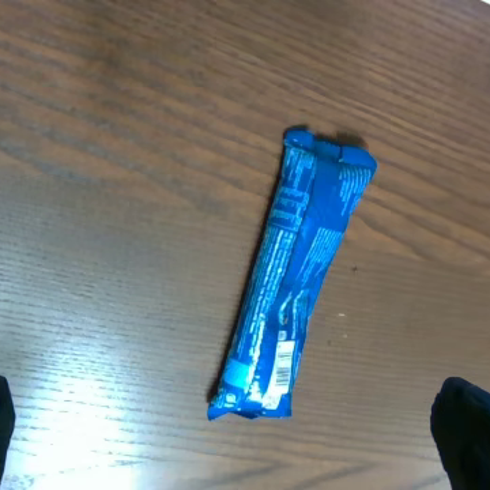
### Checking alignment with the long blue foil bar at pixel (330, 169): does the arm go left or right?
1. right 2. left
1

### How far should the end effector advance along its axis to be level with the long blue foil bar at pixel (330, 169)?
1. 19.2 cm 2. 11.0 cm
1

